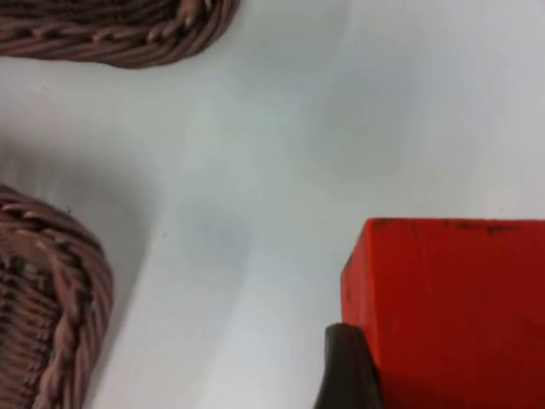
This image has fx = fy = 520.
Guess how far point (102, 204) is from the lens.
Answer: 26.9 cm.
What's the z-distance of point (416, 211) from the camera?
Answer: 27.1 cm.
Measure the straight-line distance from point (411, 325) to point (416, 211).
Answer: 18.1 cm.
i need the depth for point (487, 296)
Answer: 10.0 cm.
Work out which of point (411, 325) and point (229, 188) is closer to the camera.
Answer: Point (411, 325).
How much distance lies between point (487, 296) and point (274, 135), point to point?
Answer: 18.7 cm.
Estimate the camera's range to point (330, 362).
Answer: 9.6 cm.
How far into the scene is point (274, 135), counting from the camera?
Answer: 27.2 cm.
